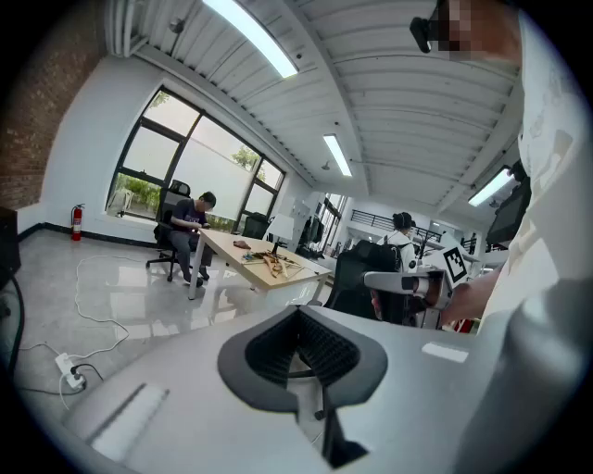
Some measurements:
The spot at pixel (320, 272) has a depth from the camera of 47.2 inches.
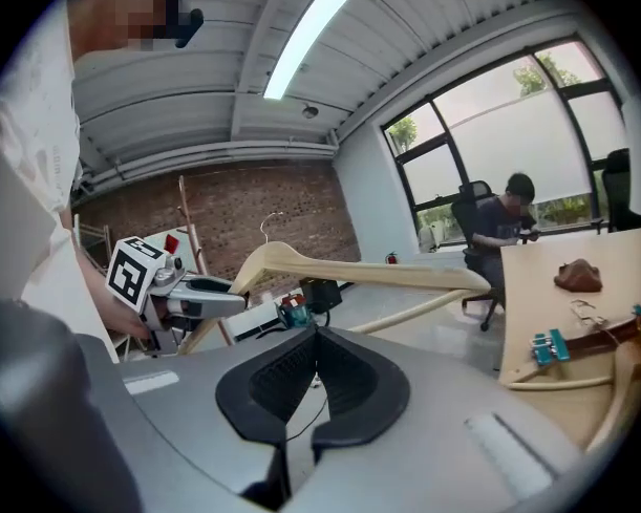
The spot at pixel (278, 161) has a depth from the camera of 92.7 inches.
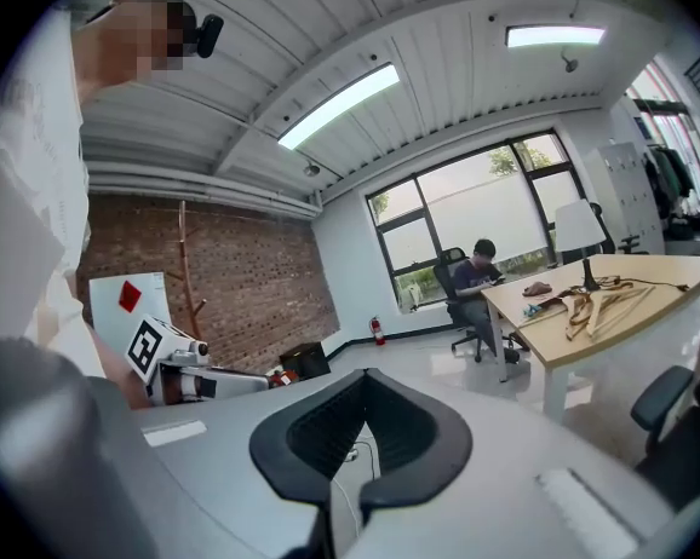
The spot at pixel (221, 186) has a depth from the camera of 68.9 inches.
